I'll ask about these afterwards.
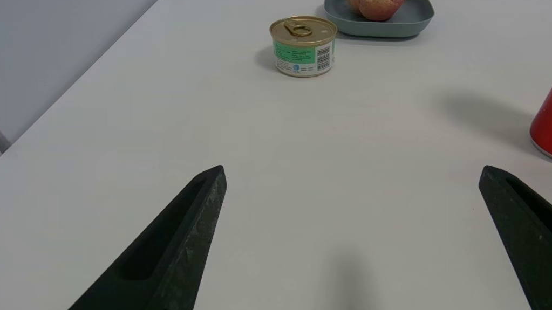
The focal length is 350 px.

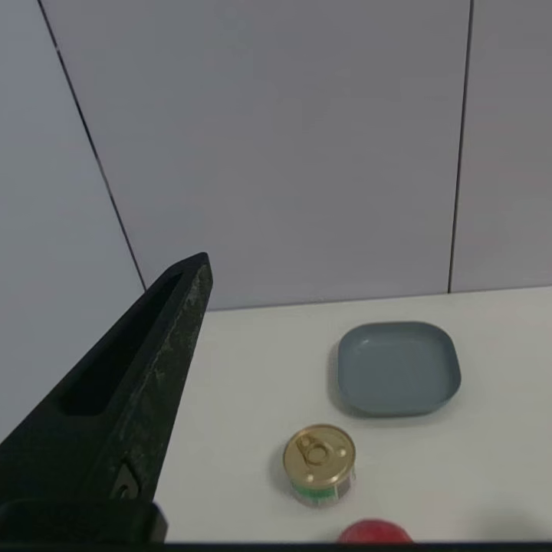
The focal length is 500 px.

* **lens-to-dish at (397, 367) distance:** 0.564 m
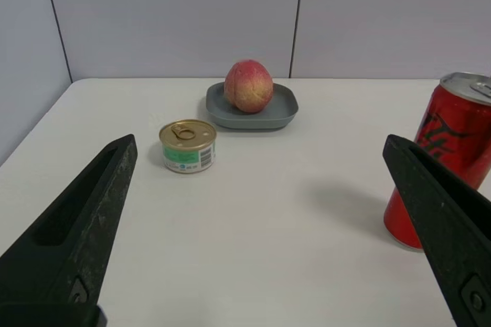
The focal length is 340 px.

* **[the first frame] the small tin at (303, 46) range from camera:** 0.322 m
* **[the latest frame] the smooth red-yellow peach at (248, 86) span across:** 0.071 m
